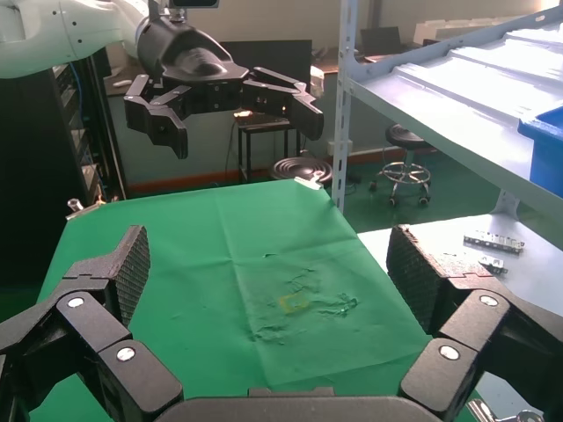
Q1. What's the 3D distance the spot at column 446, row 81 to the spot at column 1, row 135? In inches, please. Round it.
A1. About 62 inches, straight-line.

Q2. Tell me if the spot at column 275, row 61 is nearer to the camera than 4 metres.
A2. yep

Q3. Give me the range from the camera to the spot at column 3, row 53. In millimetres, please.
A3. Around 484 millimetres.

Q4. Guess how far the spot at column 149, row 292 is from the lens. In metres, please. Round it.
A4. 0.61 metres or so.

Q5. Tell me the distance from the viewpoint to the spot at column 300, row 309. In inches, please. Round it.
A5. Close to 23 inches.

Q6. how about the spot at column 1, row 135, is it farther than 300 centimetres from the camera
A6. nope

